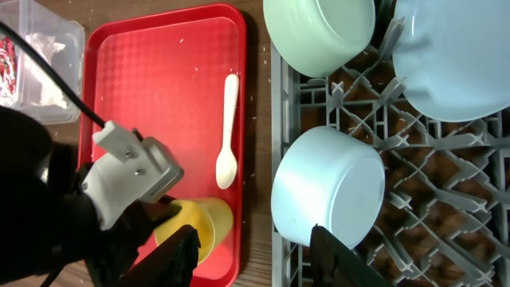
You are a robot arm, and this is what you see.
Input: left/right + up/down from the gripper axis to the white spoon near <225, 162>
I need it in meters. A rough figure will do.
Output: It's 0.04 m left and 0.10 m down.
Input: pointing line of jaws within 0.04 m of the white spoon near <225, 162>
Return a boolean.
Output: False
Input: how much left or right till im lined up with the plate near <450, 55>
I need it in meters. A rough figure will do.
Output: Estimate: 0.17 m right.
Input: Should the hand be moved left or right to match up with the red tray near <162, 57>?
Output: Confirmed: left.
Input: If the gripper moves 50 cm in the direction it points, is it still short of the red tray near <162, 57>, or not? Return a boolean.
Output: False
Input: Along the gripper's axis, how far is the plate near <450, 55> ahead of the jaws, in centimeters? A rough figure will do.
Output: I'd say 16 cm.
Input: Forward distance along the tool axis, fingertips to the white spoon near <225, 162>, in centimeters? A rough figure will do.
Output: About 24 cm, forward only.
